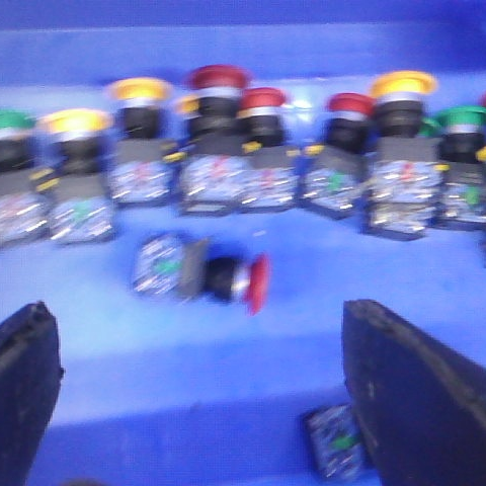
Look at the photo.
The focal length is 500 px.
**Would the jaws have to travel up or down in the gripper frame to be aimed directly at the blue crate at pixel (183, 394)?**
Down.

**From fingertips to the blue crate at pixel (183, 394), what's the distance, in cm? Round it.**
19 centimetres.

